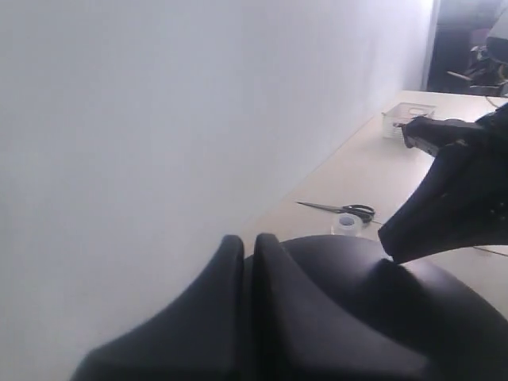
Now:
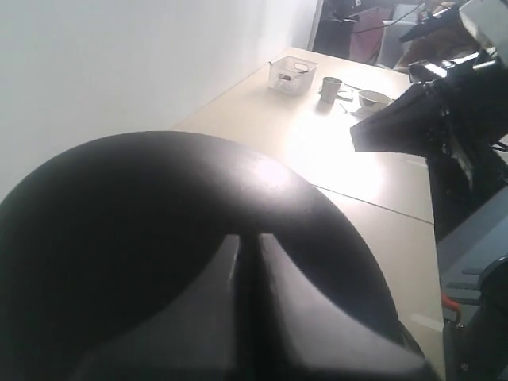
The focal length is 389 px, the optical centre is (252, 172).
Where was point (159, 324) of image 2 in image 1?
on the gripper
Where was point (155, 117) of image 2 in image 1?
[278, 181]
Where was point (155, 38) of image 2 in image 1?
[276, 112]
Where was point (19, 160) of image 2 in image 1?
[175, 233]
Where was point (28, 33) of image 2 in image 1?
[182, 131]
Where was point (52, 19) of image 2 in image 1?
[198, 116]
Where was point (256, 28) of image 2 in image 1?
[366, 81]
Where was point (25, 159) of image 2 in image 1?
[180, 232]
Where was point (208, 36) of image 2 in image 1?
[321, 100]
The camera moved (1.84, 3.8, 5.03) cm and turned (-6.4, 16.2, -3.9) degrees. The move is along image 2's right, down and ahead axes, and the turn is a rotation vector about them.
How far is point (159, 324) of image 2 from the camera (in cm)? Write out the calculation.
In image 1: it moves with the camera, so can't triangulate
Depth by eye ≈ 6.7 cm
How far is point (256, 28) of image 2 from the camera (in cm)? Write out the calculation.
In image 1: (366, 81)
Lens distortion: small
Corrected for the turn = (366, 81) rotated by (6.4, -16.2, 3.9) degrees = (262, 43)
Parallax in y = 43 - 28 = 15 px
Pixels from centre = 43 - 172 = -129 px
Depth = (focal length · move down - pixels from centre · move ahead) / parallax = (389 · 3.8 - (-129) · 5.03) / 15 = (1478.2 - (-648.87)) / 15 = 2127.07 / 15 = 141.8 cm
